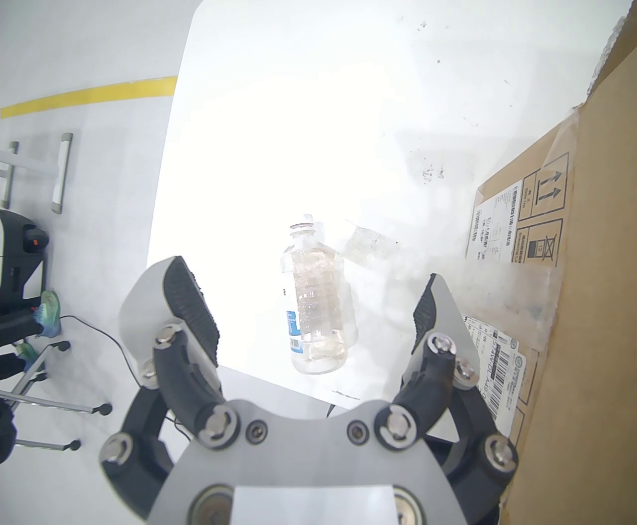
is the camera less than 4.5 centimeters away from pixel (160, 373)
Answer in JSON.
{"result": false}
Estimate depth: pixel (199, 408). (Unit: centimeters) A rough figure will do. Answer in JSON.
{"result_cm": 7}
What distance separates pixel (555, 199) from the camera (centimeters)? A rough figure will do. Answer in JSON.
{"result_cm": 12}
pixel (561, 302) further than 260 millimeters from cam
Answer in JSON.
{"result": false}
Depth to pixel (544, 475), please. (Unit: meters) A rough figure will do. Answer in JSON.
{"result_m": 0.10}
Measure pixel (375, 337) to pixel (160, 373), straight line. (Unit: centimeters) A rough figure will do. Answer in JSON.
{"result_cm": 27}
